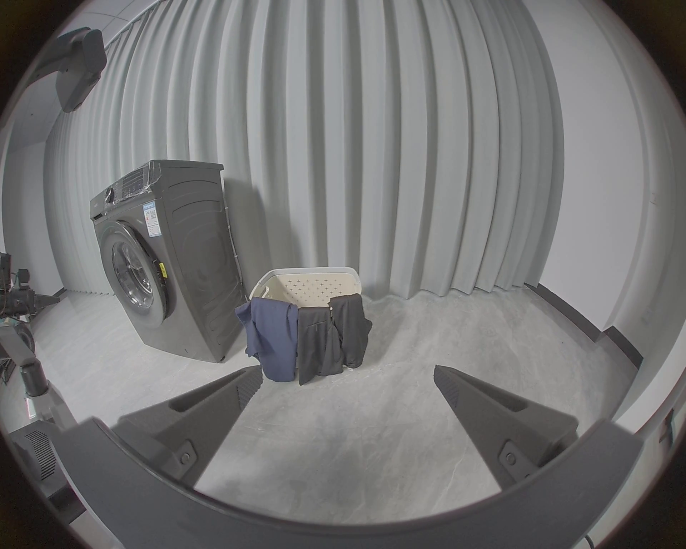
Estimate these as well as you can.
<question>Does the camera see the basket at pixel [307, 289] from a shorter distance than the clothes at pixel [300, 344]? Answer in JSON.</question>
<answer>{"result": false}</answer>
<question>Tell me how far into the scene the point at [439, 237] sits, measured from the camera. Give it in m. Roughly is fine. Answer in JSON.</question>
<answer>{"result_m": 1.04}</answer>
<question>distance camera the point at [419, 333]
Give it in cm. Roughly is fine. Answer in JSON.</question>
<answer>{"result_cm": 90}</answer>
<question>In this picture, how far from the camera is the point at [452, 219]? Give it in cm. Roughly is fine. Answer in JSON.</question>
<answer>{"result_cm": 95}</answer>
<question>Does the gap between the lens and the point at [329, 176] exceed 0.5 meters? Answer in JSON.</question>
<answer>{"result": true}</answer>
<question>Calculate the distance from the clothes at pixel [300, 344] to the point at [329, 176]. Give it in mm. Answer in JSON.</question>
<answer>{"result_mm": 804}</answer>
